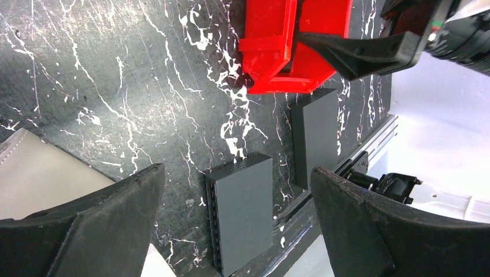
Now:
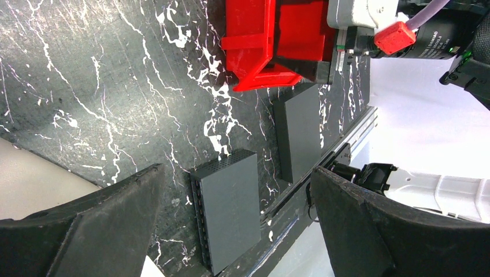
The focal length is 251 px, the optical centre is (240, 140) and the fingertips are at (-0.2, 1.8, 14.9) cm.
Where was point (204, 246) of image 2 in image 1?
[215, 248]
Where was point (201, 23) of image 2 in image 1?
[223, 27]
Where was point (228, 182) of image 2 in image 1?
[242, 185]
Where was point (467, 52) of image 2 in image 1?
out of view
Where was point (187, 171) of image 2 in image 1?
[202, 172]
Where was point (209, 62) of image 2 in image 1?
[229, 64]
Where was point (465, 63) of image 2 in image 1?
out of view
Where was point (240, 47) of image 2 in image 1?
[256, 49]
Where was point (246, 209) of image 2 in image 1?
[259, 213]
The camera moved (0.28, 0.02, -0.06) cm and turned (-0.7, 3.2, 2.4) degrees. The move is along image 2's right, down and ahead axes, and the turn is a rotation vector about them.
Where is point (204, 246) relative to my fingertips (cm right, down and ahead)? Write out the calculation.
Same point in image 1: (215, 248)
Lens distortion: small
With the camera's turn undone = (215, 248) rotated by (0.7, -3.2, -2.4) degrees = (205, 246)
Shift in x = 205 - 204 = 1 px, too small to triangulate
Estimated depth ≈ 34.9 cm
Right of the camera = (x - centre x) × depth / focal length = (204 - 240) × 34.9 / 251 = -5.0 cm
Down from the camera = (y - centre y) × depth / focal length = (246 - 140) × 34.9 / 251 = 14.7 cm
From the fingertips = (right, down, depth) - fingertips = (-5.0, 14.7, 34.9) - (-0.2, 1.8, 14.9) = (-4.8, 12.9, 20.0) cm
If I closed now, would that point be between the fingertips? no
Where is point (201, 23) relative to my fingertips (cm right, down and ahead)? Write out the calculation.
Same point in image 1: (223, 27)
Lens distortion: small
With the camera's turn undone = (223, 27) rotated by (0.7, -3.2, -2.4) degrees = (204, 24)
Shift in x = 204 - 201 = 3 px, too small to triangulate
Estimated depth ≈ 28.3 cm
Right of the camera = (x - centre x) × depth / focal length = (201 - 240) × 28.3 / 251 = -4.4 cm
Down from the camera = (y - centre y) × depth / focal length = (23 - 140) × 28.3 / 251 = -13.2 cm
From the fingertips = (right, down, depth) - fingertips = (-4.4, -13.2, 28.3) - (-0.2, 1.8, 14.9) = (-4.2, -15.0, 13.4) cm
If I closed now, would that point be between the fingertips? no
